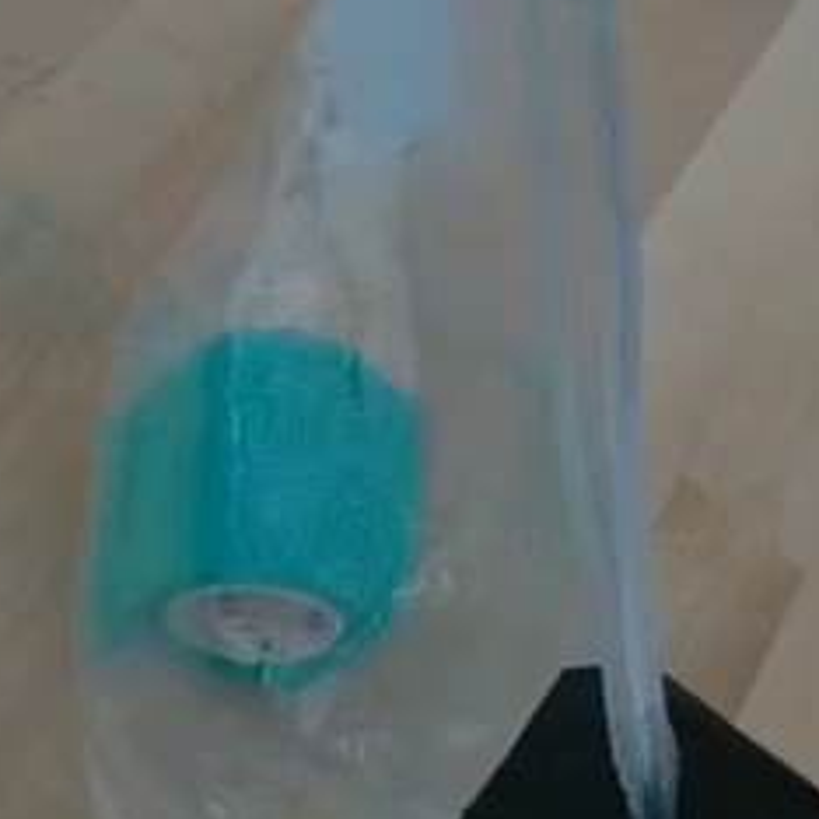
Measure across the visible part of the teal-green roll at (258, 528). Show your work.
Physical size ≈ 6.7 cm
Edges: (241, 675), (282, 331)
Size in pixels = sqrt((282 - 241)^2 + (675 - 331)^2) = 346 px
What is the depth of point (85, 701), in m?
0.220
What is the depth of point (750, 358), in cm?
30.4
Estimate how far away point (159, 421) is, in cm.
22.3
